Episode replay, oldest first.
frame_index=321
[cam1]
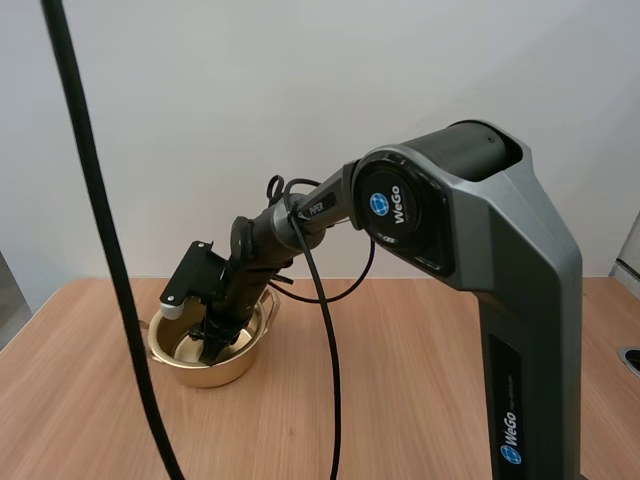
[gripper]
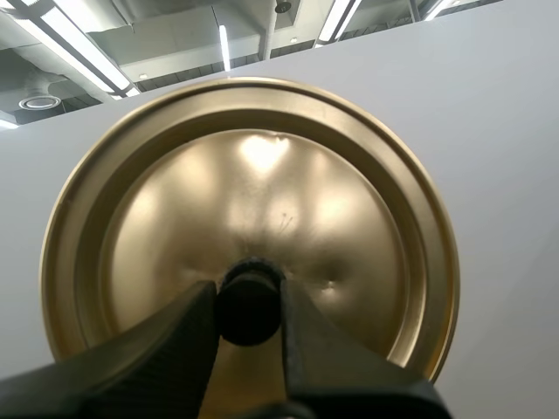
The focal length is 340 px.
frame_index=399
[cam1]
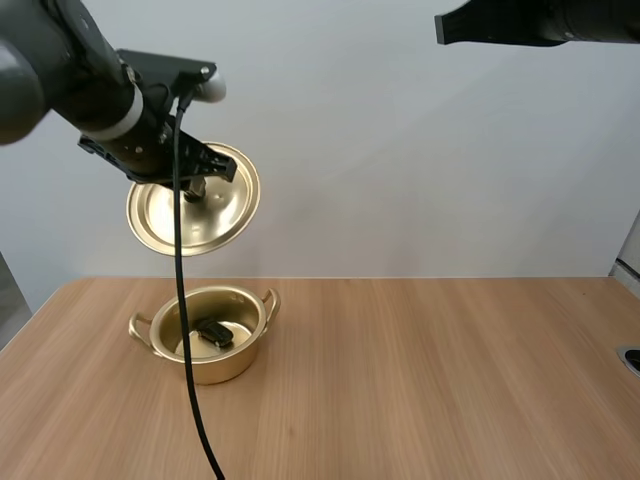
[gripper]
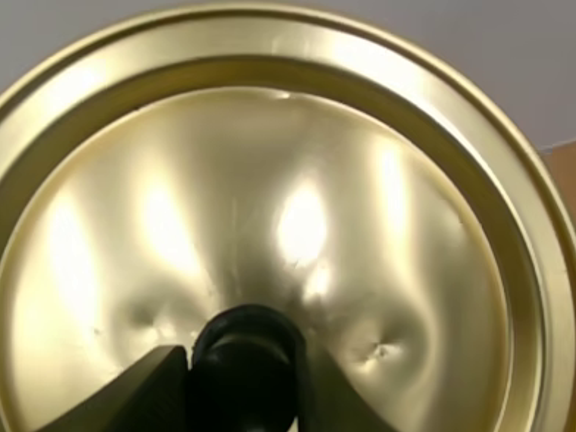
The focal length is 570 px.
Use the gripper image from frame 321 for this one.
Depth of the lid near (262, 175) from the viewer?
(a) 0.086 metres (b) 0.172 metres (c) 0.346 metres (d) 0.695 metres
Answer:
b
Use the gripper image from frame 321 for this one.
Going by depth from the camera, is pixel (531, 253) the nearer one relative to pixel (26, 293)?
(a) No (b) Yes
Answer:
a
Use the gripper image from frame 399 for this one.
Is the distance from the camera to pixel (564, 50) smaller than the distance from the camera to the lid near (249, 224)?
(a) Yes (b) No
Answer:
b
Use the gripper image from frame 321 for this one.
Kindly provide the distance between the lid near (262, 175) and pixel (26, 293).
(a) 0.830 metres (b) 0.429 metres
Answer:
b
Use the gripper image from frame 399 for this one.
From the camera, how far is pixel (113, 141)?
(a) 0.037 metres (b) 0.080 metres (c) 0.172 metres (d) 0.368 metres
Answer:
c
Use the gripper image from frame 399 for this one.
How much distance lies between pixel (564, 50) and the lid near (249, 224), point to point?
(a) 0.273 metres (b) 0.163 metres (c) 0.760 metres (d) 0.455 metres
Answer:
a
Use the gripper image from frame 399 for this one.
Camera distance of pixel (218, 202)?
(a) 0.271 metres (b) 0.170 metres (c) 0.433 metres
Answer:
b
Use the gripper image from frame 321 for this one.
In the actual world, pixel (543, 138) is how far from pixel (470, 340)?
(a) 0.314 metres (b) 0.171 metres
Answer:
a
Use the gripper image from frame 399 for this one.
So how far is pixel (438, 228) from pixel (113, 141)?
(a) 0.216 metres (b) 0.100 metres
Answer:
b
